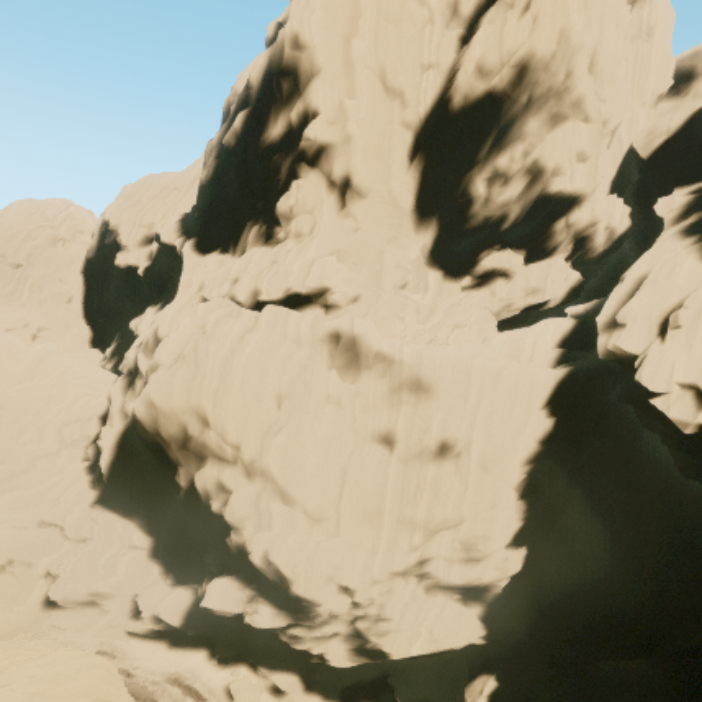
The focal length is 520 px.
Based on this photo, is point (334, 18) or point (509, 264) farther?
point (509, 264)

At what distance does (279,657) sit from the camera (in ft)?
80.9

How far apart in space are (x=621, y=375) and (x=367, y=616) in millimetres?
14547

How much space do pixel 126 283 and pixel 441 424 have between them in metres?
32.2

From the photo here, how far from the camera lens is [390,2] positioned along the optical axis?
85.9 feet

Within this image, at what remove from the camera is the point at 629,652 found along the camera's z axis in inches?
653

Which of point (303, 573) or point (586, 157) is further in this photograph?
point (586, 157)

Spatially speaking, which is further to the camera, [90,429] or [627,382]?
[90,429]

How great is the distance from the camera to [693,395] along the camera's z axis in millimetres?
17341

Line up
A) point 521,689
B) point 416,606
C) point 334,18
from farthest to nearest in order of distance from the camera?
point 334,18 > point 416,606 > point 521,689

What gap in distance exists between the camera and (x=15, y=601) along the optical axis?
25.5 metres

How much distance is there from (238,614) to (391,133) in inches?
956

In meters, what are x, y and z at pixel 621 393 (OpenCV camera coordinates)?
(9.99, 1.68, 19.55)

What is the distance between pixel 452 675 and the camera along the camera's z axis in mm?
24665

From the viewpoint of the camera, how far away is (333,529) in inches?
883

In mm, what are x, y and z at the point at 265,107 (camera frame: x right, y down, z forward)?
(-4174, -11632, 27223)

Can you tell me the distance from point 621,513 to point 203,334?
18882 mm

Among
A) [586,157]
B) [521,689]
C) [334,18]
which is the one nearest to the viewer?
[521,689]

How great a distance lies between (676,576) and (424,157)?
2204cm

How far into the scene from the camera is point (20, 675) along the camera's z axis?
12028mm

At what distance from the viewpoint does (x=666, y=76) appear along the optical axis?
40.5 meters

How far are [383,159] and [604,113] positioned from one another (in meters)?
13.7

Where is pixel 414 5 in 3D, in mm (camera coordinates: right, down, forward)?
(2902, -15617, 26507)
